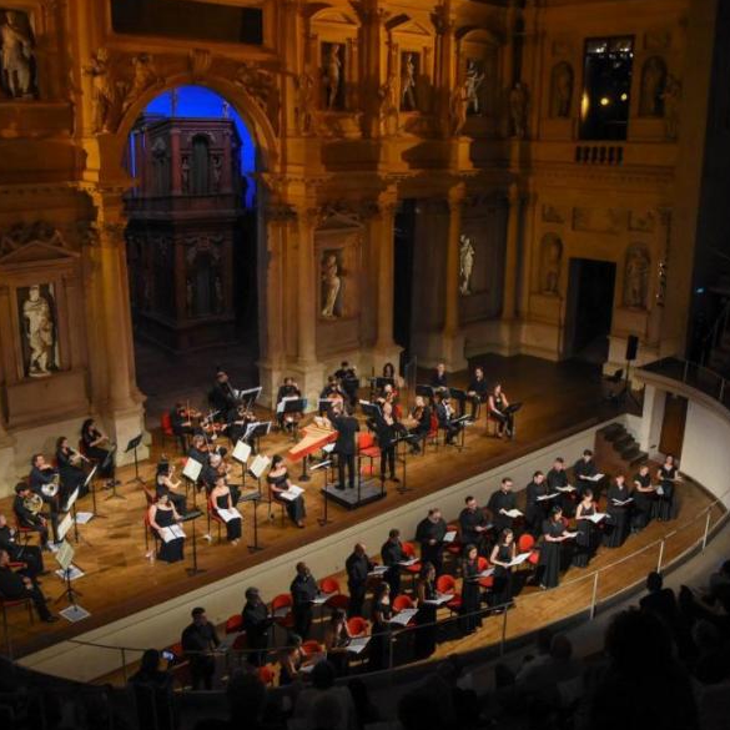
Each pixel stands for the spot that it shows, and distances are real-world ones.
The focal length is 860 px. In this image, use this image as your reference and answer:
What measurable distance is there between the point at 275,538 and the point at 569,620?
5330 millimetres

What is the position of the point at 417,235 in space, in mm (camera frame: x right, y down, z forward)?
(1385, -3431, 22743)

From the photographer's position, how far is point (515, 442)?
18221 mm

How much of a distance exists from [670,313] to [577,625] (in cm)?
1143

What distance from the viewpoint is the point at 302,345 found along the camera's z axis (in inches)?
778

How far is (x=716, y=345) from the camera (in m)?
19.9

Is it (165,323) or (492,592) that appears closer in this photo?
(492,592)

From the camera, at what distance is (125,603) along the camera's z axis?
12.1m

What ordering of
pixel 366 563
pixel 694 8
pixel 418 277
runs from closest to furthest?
pixel 366 563 → pixel 694 8 → pixel 418 277

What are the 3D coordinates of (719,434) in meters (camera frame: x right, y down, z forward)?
(7.03, 1.39, 17.11)

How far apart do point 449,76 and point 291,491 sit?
11.9 metres

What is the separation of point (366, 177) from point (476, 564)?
10344 millimetres

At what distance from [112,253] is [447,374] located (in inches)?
381

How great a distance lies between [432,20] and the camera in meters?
20.8

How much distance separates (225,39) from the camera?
56.1 feet

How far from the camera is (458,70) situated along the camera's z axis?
2136 centimetres

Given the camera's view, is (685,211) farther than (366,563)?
Yes

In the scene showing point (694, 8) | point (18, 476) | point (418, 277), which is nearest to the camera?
point (18, 476)

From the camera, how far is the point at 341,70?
763 inches

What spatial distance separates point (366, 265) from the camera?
829 inches

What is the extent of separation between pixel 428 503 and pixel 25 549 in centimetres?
714

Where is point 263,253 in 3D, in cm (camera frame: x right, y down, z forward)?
(-231, -254, 1967)

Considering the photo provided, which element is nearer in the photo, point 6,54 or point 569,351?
point 6,54
